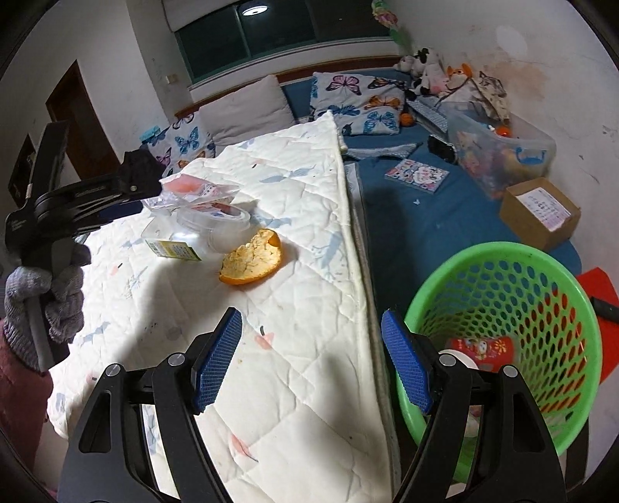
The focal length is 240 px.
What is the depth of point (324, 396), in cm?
14.4
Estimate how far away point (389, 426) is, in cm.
12.2
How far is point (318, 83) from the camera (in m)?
1.22
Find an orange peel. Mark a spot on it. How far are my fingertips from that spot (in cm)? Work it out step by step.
Where the fingertips would meet: at (313, 315), depth: about 12.9 cm
Orange peel: at (252, 263), depth: about 23.7 cm
Forward = object depth - fingertip depth = 23.7 - 12.9 = 10.8 cm
Right of the fingertips: about -6.1 cm
Down from the fingertips: about -2.2 cm
Total distance = sqrt(forward^2 + right^2 + down^2) = sqrt(10.8^2 + (-6.1)^2 + (-2.2)^2) = 12.6 cm
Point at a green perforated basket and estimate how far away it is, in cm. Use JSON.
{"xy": [503, 271], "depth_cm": 23.4}
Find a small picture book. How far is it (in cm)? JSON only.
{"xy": [418, 176], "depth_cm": 79.6}
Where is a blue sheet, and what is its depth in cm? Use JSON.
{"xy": [406, 216], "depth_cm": 67.6}
